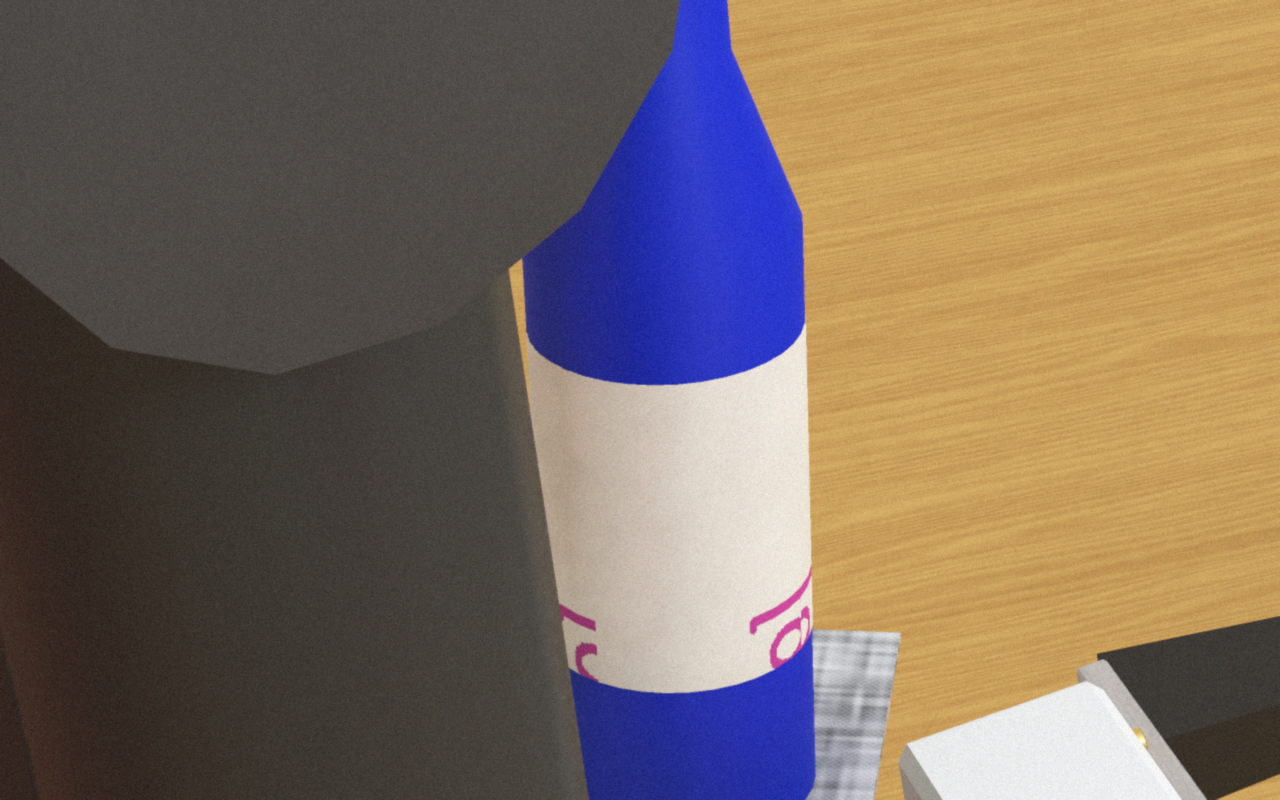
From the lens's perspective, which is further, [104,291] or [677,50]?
[677,50]

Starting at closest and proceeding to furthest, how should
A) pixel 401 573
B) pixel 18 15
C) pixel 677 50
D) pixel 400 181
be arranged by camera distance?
pixel 18 15 → pixel 400 181 → pixel 401 573 → pixel 677 50

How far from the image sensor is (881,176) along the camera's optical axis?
3.157 meters

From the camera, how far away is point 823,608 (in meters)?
2.599

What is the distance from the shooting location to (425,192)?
19.64 inches

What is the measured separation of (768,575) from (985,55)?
8.106 ft

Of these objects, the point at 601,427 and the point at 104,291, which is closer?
the point at 104,291

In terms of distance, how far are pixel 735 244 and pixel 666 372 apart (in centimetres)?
3.1

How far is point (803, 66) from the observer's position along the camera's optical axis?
131.74 inches

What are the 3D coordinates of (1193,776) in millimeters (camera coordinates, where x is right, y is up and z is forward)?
(99, -67, 755)

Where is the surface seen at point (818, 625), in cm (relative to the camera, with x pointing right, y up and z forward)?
(10.9, -13.7, 258.1)

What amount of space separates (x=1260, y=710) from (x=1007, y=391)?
2097 mm

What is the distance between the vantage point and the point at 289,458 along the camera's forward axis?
1.719 feet

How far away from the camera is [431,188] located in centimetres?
49.9

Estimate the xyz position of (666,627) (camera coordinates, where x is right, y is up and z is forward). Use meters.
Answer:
(0.006, -0.049, 0.910)

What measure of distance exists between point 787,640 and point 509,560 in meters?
0.374

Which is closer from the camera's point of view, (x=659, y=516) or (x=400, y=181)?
(x=400, y=181)

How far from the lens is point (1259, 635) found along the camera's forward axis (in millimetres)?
769

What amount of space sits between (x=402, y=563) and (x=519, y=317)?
2.434 meters

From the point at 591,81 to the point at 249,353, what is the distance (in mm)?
52

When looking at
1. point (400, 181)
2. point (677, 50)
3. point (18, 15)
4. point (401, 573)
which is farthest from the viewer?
point (677, 50)

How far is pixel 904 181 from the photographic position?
3.147 m

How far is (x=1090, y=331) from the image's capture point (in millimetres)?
2918
